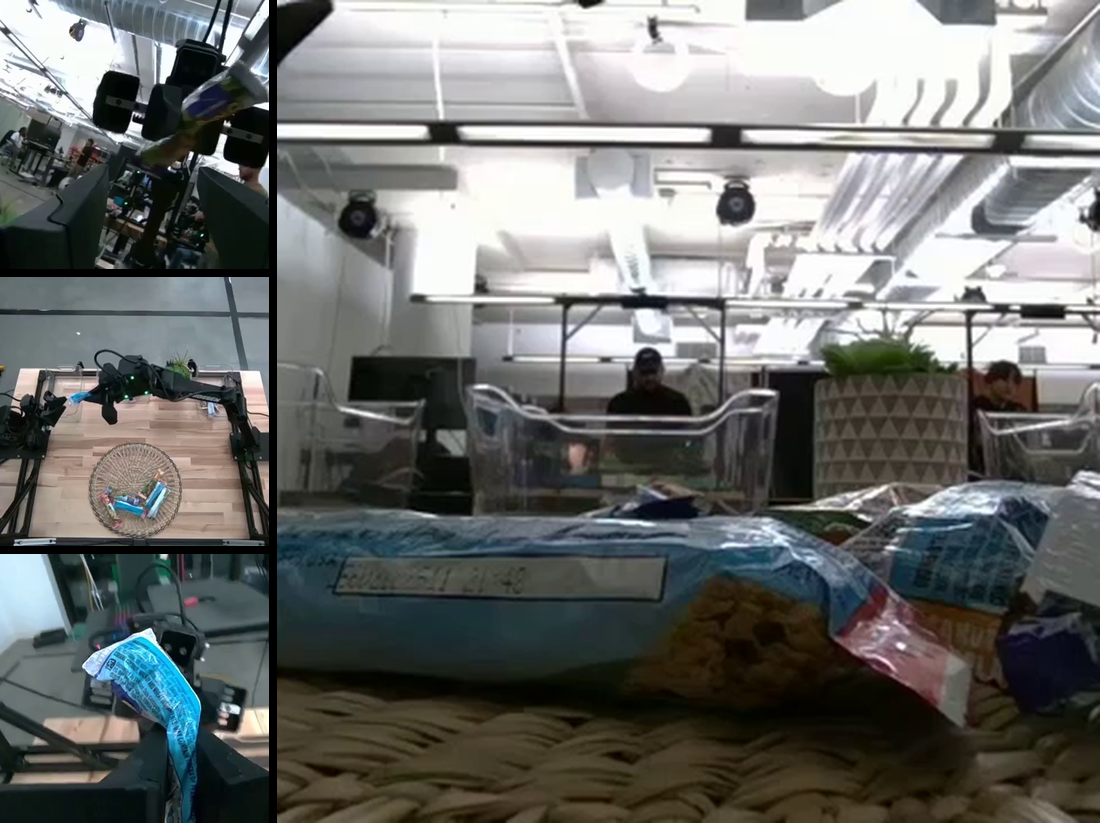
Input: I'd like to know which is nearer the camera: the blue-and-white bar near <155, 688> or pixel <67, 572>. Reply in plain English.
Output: The blue-and-white bar near <155, 688> is nearer the lens.
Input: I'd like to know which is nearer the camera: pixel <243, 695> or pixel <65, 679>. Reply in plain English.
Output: Pixel <243, 695> is nearer the lens.
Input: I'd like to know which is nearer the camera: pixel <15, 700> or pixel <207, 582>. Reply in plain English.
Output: Pixel <207, 582> is nearer the lens.
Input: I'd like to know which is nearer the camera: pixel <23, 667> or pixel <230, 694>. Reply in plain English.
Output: Pixel <230, 694> is nearer the lens.
